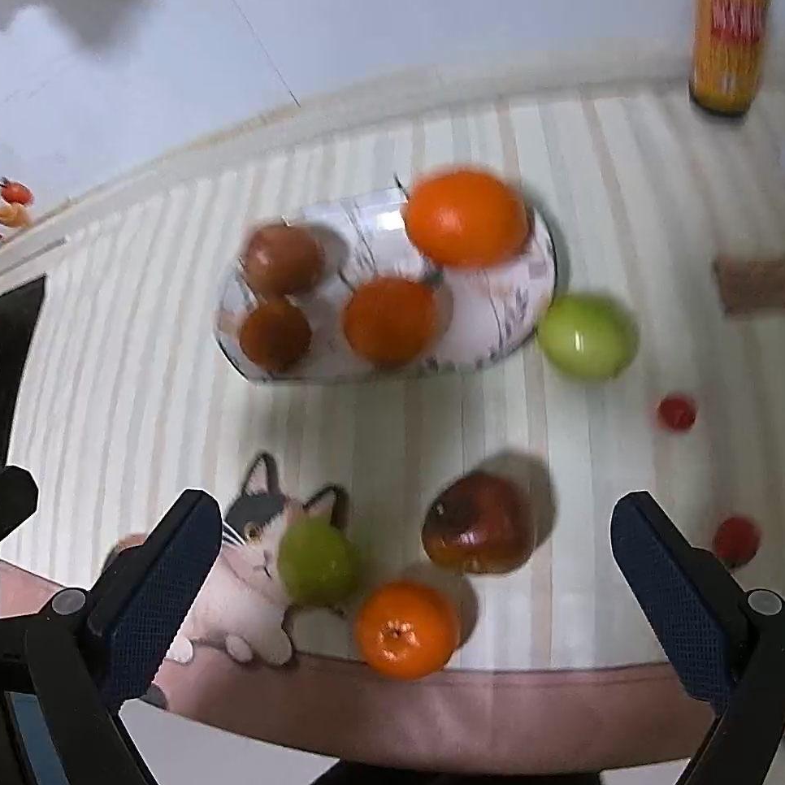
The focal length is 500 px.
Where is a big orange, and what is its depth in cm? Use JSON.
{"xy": [388, 322], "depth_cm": 32.5}
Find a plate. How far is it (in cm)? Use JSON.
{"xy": [492, 311], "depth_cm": 35.4}
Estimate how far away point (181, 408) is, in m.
0.416
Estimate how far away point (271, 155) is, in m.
0.506
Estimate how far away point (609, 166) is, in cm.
38.2
